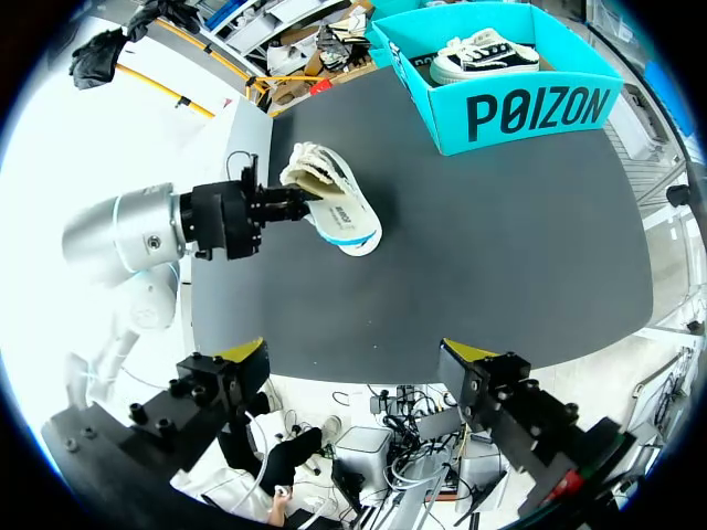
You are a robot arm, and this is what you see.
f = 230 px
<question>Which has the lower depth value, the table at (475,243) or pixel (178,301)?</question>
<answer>The table at (475,243)</answer>
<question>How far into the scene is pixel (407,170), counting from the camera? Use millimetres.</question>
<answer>367 mm</answer>
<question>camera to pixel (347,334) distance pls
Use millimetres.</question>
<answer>379 mm</answer>
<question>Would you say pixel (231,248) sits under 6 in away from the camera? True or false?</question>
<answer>False</answer>
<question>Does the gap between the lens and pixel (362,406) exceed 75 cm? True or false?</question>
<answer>True</answer>
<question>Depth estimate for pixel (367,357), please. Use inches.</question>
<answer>14.1 in</answer>
